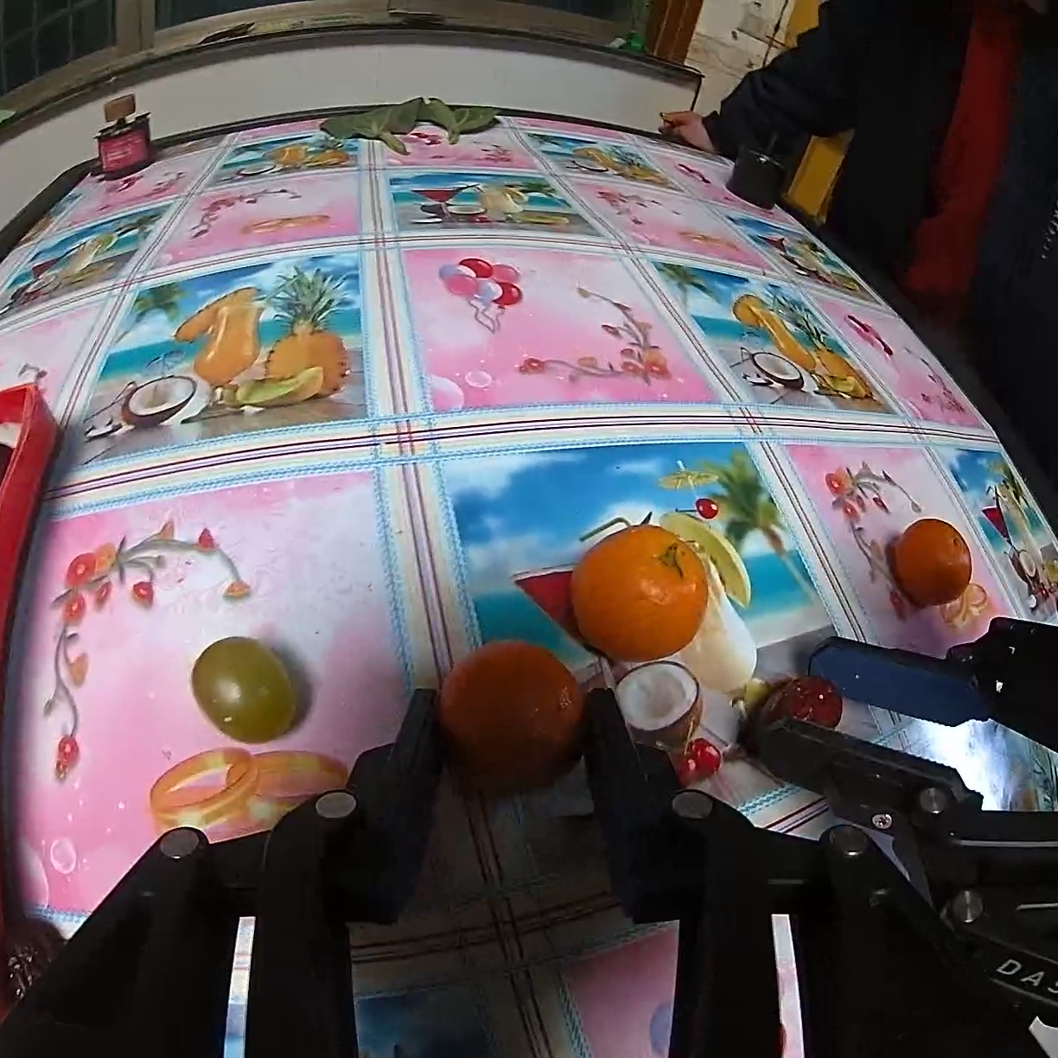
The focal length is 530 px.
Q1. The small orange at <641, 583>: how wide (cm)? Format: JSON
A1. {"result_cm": 3.5}

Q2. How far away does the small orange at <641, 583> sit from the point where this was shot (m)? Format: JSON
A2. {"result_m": 0.125}

